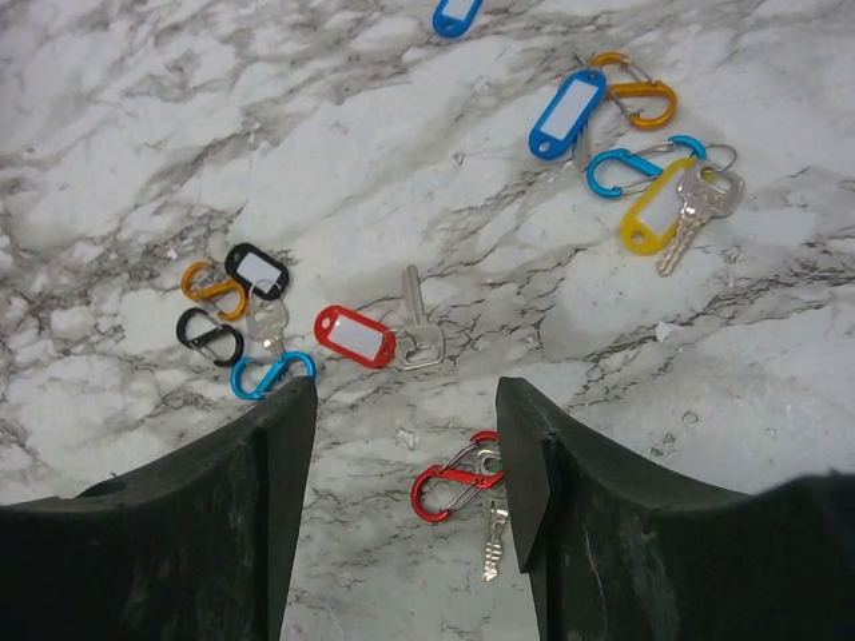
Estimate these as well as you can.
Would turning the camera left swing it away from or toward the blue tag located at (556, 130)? Away from.
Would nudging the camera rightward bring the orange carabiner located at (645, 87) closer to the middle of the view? Yes.
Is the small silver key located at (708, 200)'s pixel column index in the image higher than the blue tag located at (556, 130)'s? Yes.
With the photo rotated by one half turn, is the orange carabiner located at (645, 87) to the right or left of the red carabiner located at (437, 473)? Left.
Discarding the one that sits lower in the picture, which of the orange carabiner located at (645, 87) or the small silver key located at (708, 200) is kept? The orange carabiner.
